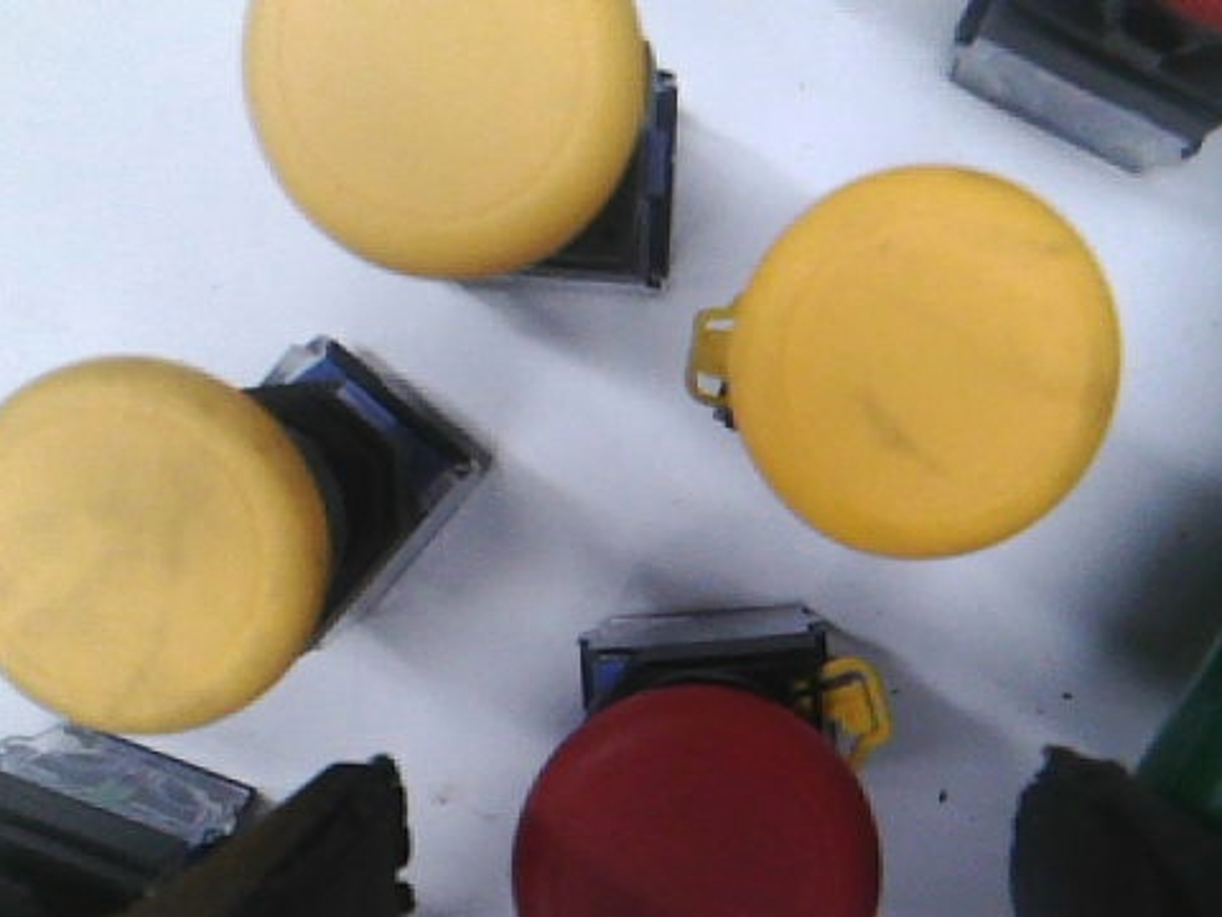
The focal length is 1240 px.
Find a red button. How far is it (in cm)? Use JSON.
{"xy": [698, 864], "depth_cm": 12.8}
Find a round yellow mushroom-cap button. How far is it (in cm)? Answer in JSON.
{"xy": [138, 523], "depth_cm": 12.4}
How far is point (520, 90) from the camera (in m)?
0.117
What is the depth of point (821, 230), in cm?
12.0
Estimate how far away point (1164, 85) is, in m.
0.155
